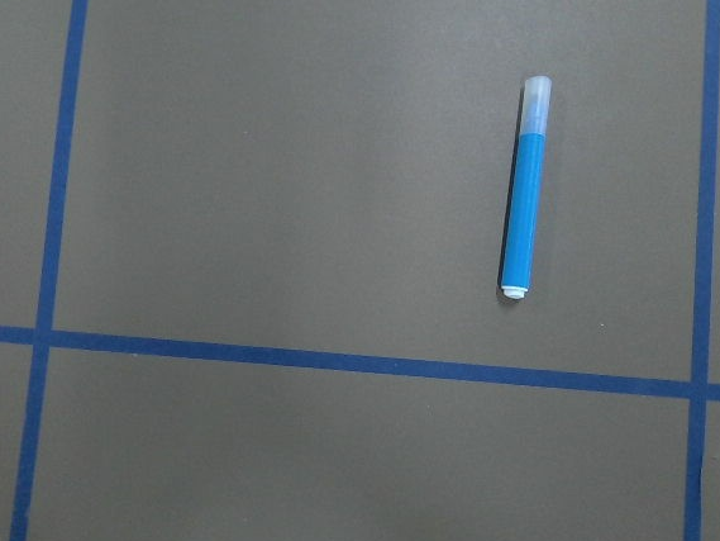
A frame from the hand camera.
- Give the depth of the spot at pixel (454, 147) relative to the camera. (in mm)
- 359 mm from the camera.
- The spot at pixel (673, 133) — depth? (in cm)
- Depth: 35.9 cm.
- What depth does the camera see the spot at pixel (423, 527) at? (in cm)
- Around 34.4 cm.
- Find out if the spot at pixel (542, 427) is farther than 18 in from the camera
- no
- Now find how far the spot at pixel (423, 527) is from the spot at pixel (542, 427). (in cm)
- It's about 9.1 cm.
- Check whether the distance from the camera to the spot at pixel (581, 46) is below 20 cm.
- no
